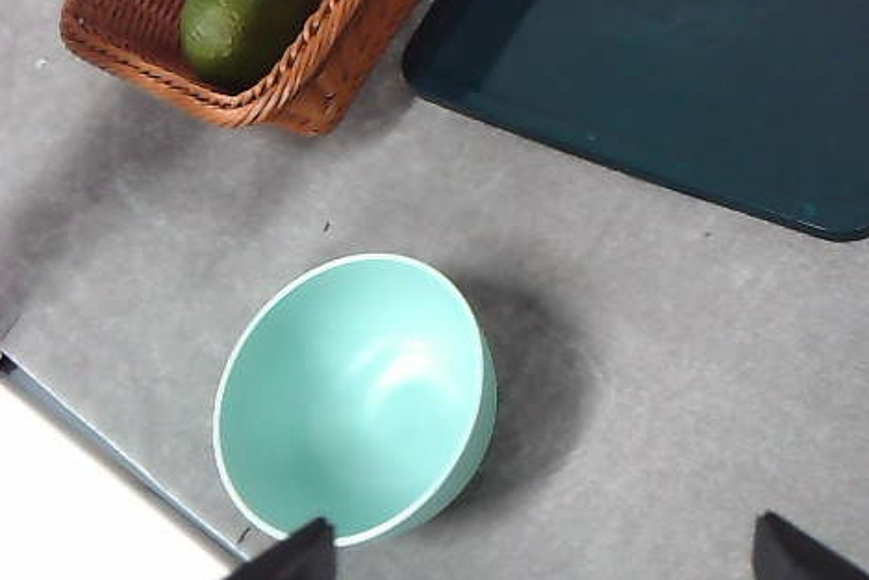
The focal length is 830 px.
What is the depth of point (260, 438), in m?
0.354
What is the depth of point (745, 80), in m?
0.375
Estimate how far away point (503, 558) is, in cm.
34.0
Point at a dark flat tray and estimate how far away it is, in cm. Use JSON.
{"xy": [732, 50], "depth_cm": 38.3}
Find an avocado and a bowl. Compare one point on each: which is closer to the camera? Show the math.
Avocado: at (245, 10), depth ≈ 44.0 cm
Bowl: at (358, 397), depth ≈ 38.3 cm
Comparison: 38.3 < 44.0
Closer to the camera: bowl
